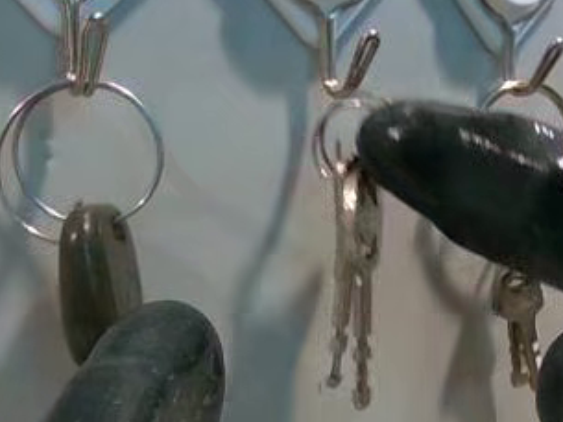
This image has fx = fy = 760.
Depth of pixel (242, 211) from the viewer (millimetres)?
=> About 186 millimetres from the camera.
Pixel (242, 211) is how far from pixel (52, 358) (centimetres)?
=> ~5.6 centimetres
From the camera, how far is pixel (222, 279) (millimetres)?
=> Estimated at 185 millimetres.
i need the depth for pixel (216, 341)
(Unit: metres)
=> That's 0.102 metres.
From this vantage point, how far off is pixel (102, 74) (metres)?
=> Roughly 0.167 metres.
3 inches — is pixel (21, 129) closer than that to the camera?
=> nope
